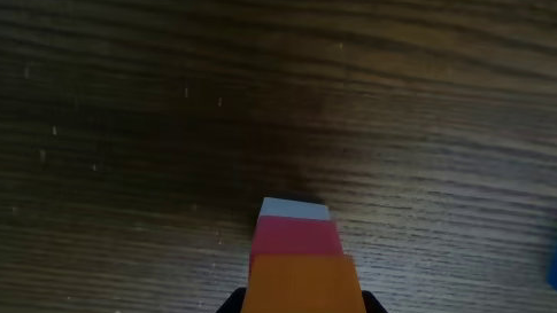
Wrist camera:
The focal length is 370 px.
At what distance from the camera does pixel (456,146) appear (mm)?
Answer:
143 mm
quick q: pixel (204,308) farther from cam than pixel (357,59)?
Answer:
Yes
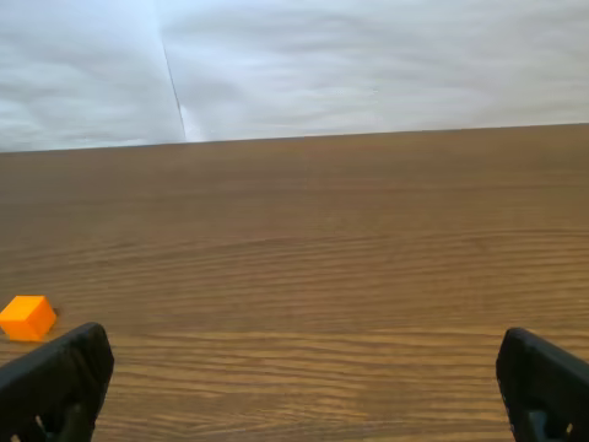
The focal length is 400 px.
At what distance from the camera does pixel (174,393) appear (mm)?
Answer:
281 mm
quick q: pixel (385,332) farther from cam than pixel (431,149)?
Answer:
No
